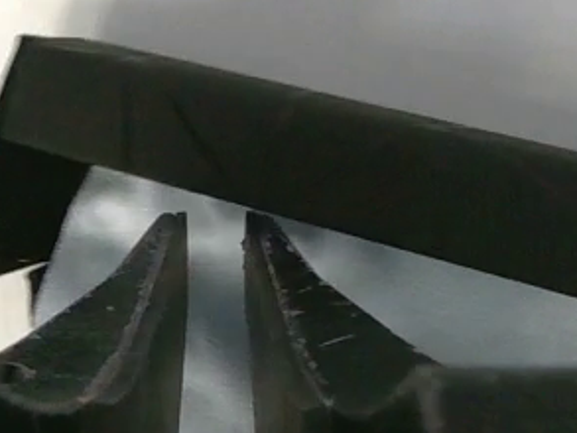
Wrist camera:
1. Of point (390,376) and point (176,148), which is a longer way from the camera?
Point (176,148)
2. Which has the larger depth value, point (125,315) or point (440,290)?
Point (440,290)
3. Give me the range from the camera to point (199,134).
127 mm
4. Camera-to-point (574,46) range?
134 mm
5. Estimate depth: point (511,329).
144 mm
6. Using depth, how far is point (176,148) from point (199,134)?
5 mm
7. Using depth, how far is point (574,46) from point (511,329)?
51 mm
